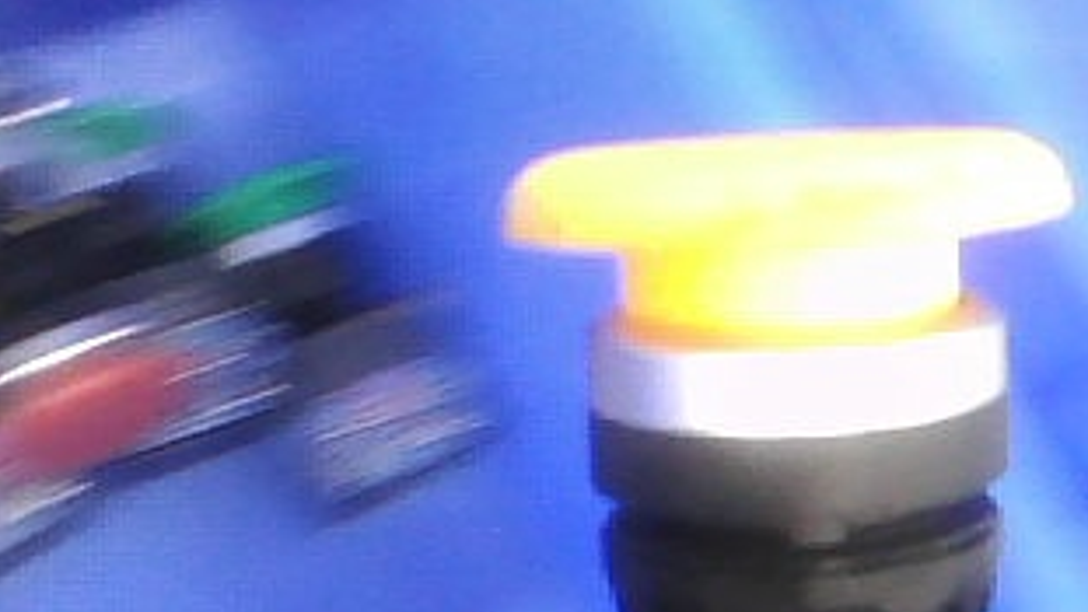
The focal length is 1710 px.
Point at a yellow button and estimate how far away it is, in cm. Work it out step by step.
Pixel: (792, 236)
Edges: (509, 236), (970, 236)
Size in pixels = 970 − 509 = 461 px
Physical size ≈ 2.9 cm
Distance from the camera = focal length × physical size ÷ size in pixels = 1710 × 2.9 ÷ 461 = 10.8 cm
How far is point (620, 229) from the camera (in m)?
0.10
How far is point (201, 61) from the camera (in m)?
0.43
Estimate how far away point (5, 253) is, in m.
0.34
